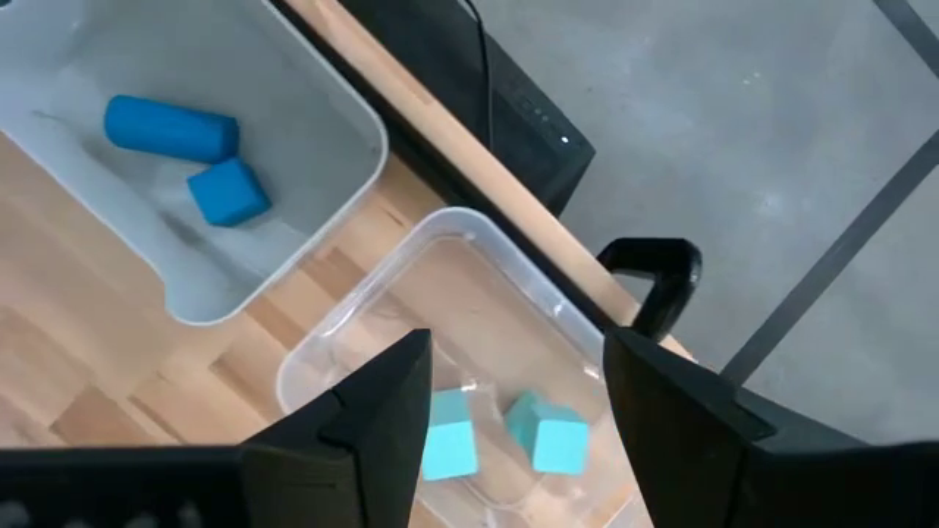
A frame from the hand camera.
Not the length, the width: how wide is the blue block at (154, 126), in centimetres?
Probably around 2.9 centimetres.
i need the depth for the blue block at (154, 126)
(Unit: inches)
It's roughly 10.6 inches from the lens.
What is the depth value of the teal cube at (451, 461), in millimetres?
262 millimetres from the camera.
